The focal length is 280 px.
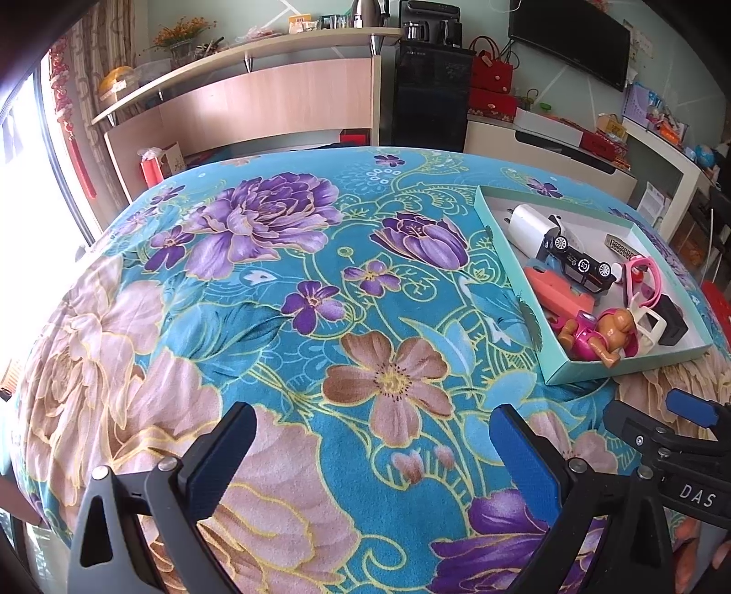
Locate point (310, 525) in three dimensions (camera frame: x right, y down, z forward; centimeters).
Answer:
(-3.0, 10.3, 11.2)

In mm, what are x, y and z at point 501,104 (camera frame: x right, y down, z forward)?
(688, -1147, 1024)

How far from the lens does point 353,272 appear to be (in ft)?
0.73

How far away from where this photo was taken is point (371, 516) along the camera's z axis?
0.12 meters

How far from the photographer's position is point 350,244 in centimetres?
24.6

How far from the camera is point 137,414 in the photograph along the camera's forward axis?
0.14 meters

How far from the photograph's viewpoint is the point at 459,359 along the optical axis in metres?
0.17

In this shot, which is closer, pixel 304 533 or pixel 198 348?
pixel 304 533

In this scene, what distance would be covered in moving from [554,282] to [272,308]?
0.728ft

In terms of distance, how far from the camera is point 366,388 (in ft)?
0.53

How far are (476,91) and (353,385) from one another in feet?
5.14

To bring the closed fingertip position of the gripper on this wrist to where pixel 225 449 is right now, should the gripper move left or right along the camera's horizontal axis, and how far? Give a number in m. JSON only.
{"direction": "left", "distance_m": 0.049}

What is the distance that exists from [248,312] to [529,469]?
19.5 cm

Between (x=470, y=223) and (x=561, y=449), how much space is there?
0.23 metres

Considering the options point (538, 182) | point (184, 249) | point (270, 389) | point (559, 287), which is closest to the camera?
point (270, 389)

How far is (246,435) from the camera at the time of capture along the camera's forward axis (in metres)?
0.10

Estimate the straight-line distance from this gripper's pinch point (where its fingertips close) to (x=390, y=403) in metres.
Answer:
0.03

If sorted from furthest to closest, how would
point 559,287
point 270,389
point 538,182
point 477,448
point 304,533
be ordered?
point 538,182 > point 559,287 > point 270,389 > point 477,448 > point 304,533

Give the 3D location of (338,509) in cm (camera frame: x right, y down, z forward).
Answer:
(-1.6, 9.5, 11.9)

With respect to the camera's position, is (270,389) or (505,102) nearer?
(270,389)

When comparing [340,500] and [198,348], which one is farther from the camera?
[198,348]

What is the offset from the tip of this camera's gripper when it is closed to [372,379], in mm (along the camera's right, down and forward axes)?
(1, 0, 34)

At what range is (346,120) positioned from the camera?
45.16 inches

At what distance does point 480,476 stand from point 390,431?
57 millimetres

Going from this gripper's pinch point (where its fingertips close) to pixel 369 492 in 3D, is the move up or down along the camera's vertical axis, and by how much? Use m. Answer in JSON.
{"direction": "down", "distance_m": 0.052}

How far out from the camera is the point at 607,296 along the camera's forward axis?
20.9 centimetres

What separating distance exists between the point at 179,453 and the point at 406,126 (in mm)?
1356
